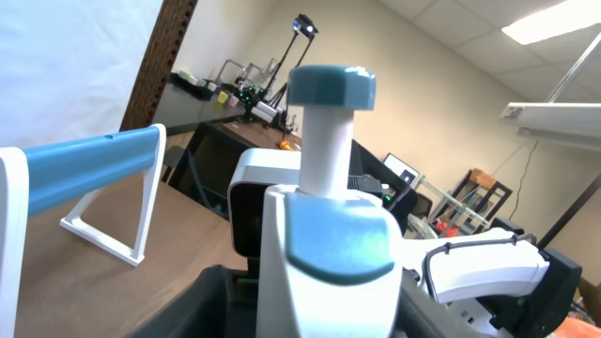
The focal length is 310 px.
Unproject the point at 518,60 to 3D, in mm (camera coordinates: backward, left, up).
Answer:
(-4243, -3161, 1541)

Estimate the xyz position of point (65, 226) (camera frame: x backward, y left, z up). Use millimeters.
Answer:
(-597, 453, -112)

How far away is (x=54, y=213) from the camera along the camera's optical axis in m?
0.616

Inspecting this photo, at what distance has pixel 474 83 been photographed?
5.027 meters

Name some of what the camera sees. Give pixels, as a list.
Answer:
- blue plunger (331, 86)

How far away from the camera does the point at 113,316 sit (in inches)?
19.45

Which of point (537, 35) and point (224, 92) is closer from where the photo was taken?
point (224, 92)

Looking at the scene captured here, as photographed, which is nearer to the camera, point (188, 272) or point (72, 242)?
point (72, 242)

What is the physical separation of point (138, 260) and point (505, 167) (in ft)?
19.249

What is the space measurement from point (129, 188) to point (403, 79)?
5.054 meters

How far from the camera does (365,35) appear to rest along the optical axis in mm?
4987

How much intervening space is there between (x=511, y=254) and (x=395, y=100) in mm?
5198

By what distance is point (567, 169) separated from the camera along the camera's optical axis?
4.942 m

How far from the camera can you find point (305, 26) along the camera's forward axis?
11.491 ft

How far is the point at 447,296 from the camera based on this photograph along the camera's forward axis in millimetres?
276

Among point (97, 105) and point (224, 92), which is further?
point (224, 92)

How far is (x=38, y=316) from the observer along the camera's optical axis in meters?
0.436

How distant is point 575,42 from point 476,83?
1.661m
